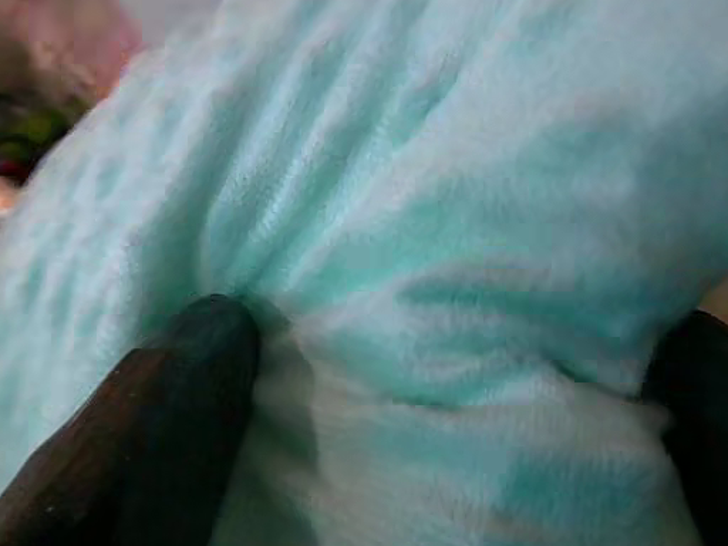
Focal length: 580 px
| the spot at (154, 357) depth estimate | 82 mm |
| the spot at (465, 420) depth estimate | 68 mm |
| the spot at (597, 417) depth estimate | 65 mm |
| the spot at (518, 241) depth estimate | 70 mm |
